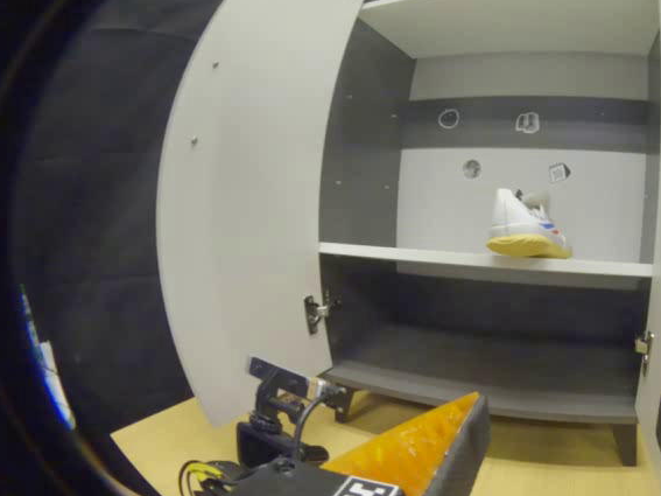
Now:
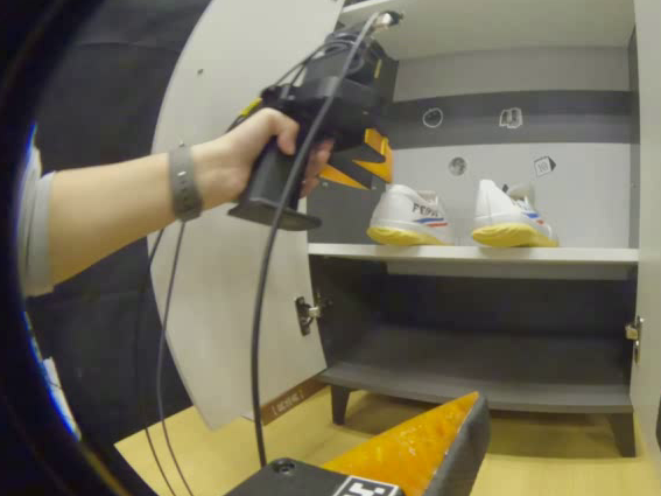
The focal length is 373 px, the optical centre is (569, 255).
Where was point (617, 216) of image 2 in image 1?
[630, 227]
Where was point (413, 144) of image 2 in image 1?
[428, 144]
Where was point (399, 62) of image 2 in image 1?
[416, 61]
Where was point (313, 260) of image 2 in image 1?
[323, 259]
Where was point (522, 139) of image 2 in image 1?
[538, 144]
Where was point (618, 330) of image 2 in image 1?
[627, 342]
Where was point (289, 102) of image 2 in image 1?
moved
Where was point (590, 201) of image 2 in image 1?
[604, 210]
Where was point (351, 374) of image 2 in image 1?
[356, 373]
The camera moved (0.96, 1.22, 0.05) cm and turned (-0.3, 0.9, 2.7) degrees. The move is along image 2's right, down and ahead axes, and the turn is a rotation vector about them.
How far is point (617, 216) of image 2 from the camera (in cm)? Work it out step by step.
In image 1: (630, 227)
Lens distortion: small
With the camera's turn undone = (630, 227) rotated by (0.3, -0.9, -2.7) degrees = (623, 222)
Parallax in x = 623 − 617 = 6 px, too small to triangulate
Depth ≈ 69.9 cm
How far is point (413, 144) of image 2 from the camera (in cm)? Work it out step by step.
In image 1: (428, 144)
Lens distortion: too large to triangulate
Depth ≈ 69.9 cm
